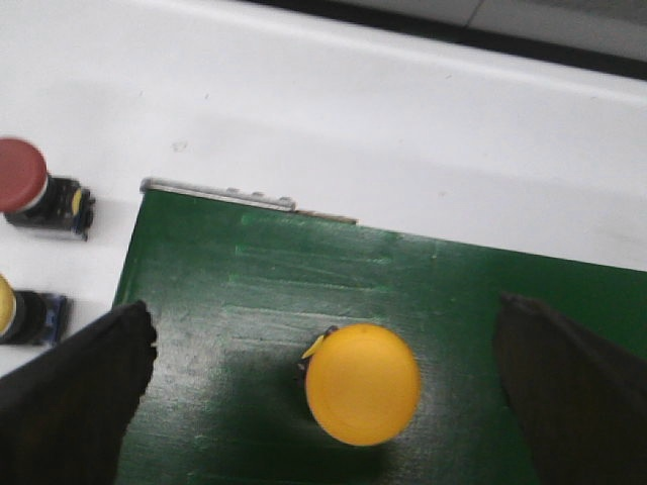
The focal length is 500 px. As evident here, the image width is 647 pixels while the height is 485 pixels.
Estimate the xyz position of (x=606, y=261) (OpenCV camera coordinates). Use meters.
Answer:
(0.186, 0.026, 0.332)

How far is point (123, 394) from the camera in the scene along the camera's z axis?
0.096 meters

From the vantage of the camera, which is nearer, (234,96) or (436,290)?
(436,290)

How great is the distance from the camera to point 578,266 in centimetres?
25.5

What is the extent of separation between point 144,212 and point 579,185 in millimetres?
283

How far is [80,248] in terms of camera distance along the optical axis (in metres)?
0.308

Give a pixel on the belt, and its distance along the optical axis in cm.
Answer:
[254, 274], 24.3 cm

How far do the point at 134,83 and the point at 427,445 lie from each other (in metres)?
0.285

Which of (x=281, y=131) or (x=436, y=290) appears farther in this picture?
(x=281, y=131)

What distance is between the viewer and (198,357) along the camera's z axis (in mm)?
231

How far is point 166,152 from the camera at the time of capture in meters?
0.328

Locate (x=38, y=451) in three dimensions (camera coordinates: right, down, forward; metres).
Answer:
(-0.039, 0.032, 0.069)

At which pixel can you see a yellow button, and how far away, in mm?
(363, 384), 158 mm

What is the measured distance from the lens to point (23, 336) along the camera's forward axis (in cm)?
26.1

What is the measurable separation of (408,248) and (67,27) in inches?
11.10

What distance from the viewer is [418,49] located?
366 mm

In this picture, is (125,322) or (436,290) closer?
(125,322)

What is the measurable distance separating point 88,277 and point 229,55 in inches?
6.92

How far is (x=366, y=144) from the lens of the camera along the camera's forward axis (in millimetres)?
342
